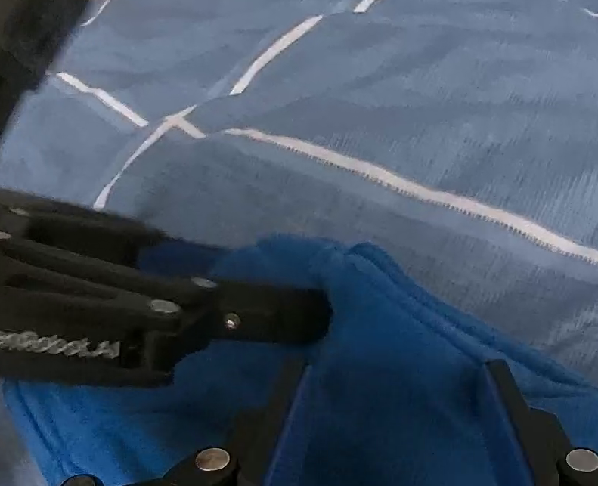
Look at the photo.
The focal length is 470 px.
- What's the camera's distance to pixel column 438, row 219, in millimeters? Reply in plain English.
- The camera is separated from pixel column 438, row 219 by 184 mm.
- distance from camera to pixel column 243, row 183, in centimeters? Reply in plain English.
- The distance from the camera to pixel column 243, row 183 is 22 cm.
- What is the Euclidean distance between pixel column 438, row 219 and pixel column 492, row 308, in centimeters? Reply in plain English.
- The 3D distance between pixel column 438, row 219 and pixel column 492, row 308 comes to 5 cm.
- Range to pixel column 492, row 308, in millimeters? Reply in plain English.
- Pixel column 492, row 308 appears at a camera distance of 156 mm.
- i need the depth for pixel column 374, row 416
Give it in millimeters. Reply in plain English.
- Pixel column 374, row 416 has a depth from the camera of 117 mm.
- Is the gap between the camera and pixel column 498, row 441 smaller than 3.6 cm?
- No.
